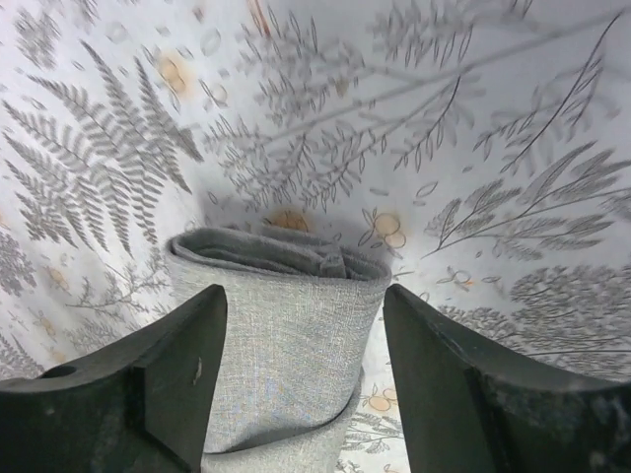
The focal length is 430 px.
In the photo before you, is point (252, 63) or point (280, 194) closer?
point (252, 63)

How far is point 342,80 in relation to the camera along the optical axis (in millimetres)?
151

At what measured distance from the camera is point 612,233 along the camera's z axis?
0.471 ft

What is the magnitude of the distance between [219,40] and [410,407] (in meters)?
0.143

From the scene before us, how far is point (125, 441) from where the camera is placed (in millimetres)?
70

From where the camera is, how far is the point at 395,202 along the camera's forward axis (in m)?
0.166

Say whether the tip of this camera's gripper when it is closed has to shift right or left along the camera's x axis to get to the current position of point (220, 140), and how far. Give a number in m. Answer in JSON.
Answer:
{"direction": "left", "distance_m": 0.037}

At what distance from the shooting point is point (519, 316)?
6.72 inches

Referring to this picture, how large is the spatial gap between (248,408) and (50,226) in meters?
0.163

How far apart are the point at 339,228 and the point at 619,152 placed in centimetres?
9.9

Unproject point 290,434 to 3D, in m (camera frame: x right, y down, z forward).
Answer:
(-0.015, 0.120, 0.256)

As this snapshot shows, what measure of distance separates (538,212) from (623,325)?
0.056m

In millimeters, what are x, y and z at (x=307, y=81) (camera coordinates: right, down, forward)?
(-3, -57, 156)

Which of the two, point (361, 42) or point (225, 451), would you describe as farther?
point (225, 451)

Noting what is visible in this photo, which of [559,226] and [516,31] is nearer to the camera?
[516,31]

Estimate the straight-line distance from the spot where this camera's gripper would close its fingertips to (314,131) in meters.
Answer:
0.062

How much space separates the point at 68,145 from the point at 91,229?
49mm

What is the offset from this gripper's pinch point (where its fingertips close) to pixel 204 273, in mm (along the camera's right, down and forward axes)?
(-44, -4, 35)

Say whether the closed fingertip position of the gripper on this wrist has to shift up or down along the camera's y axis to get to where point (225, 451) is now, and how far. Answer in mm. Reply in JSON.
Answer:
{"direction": "down", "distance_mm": 122}

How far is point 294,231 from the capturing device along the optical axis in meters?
0.189

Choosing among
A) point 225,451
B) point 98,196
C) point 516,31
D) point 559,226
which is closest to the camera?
point 516,31

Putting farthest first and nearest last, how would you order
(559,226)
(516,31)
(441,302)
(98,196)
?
1. (98,196)
2. (441,302)
3. (559,226)
4. (516,31)

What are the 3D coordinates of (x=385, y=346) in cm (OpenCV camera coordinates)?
(3.3, 5.3, 20.4)

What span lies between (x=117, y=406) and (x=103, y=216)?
190 millimetres

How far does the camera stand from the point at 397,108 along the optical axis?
0.489 feet

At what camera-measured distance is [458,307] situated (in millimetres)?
179

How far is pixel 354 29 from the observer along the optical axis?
0.142 meters
